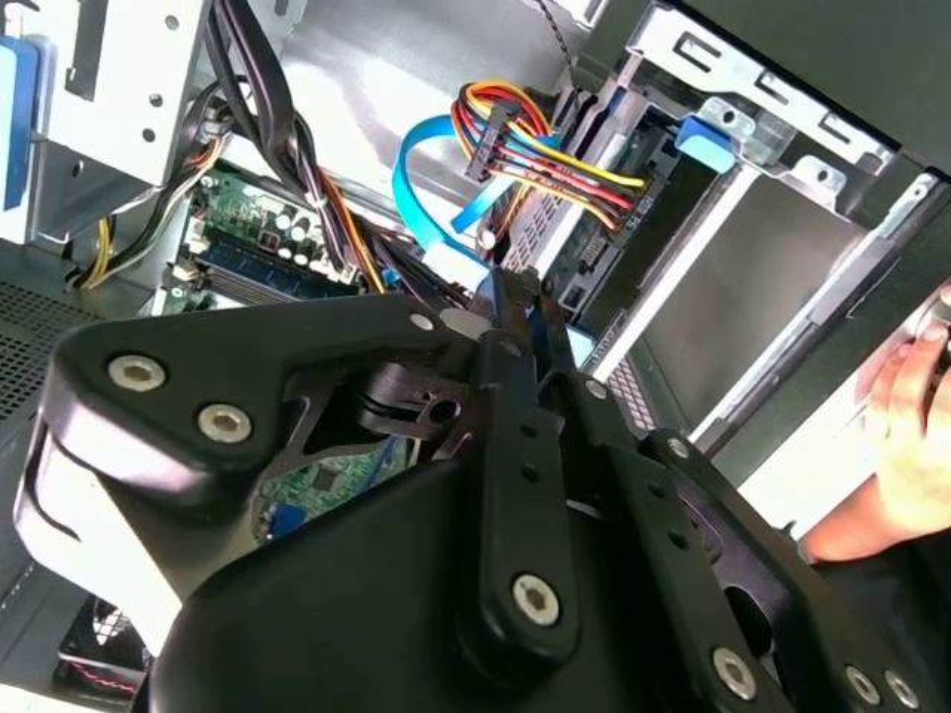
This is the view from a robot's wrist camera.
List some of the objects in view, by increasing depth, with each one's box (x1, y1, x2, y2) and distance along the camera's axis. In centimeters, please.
multicolored wire bundle: [450, 80, 645, 230]; 17.3 cm
black cable bundle: [207, 0, 346, 272]; 23.6 cm
black cable bundle: [366, 223, 468, 312]; 28.5 cm
green circuit board: [204, 171, 287, 242]; 31.9 cm
multicolored wire bundle: [73, 138, 224, 290]; 32.2 cm
green circuit board: [256, 438, 410, 541]; 42.7 cm

